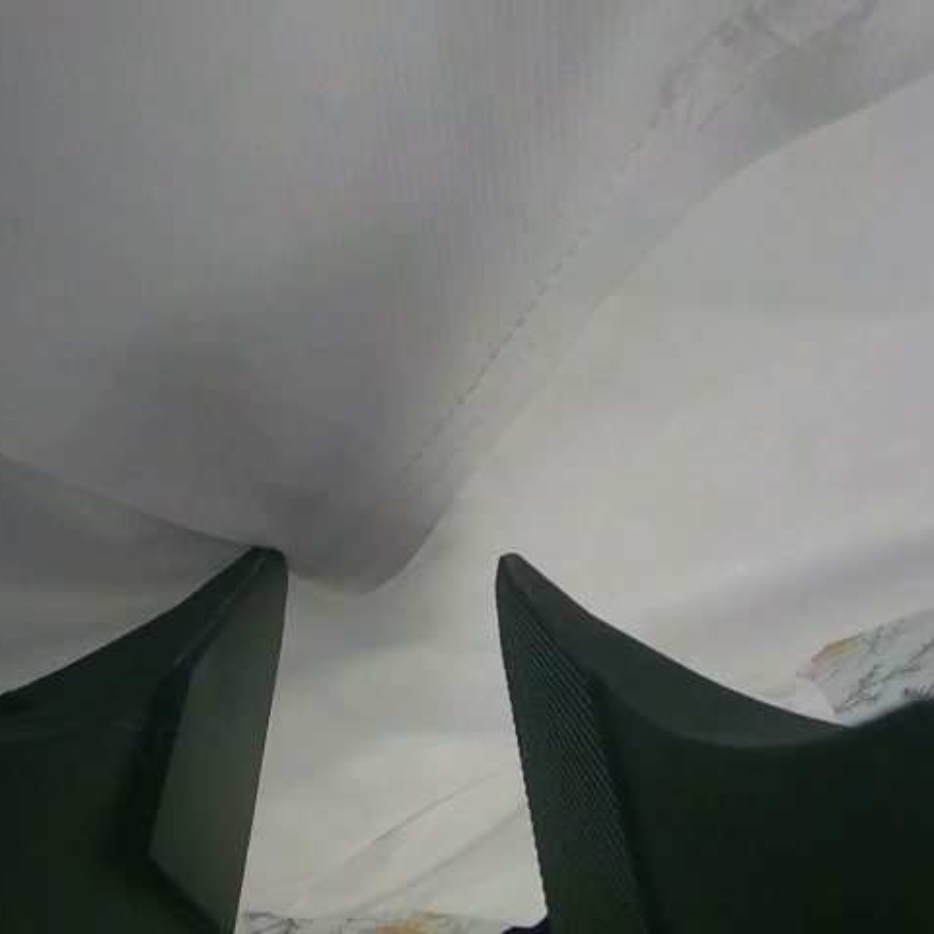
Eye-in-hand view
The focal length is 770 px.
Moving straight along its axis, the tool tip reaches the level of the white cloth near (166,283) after 14 millimeters.
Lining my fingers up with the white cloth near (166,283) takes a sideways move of 33 millimeters left.
